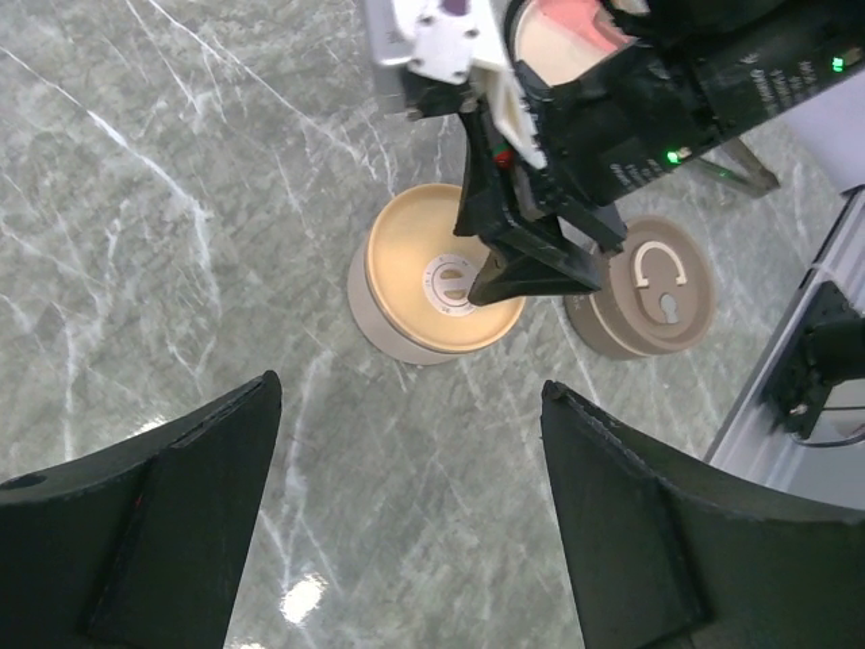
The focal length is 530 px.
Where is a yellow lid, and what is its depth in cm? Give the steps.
Pixel: (406, 257)
Endpoints: (392, 200), (479, 349)
Size in the image = √((479 - 392)² + (349 - 200)²) = 173 px
Actual size ≈ 11.1 cm
Distance from the camera = focal length · actual size / size in the image = 530 · 11.1 / 173 = 34.0 cm
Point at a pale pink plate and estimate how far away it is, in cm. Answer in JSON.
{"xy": [561, 41], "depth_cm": 52.7}
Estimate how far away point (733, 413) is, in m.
0.52
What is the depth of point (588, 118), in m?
0.21
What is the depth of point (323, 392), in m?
0.37
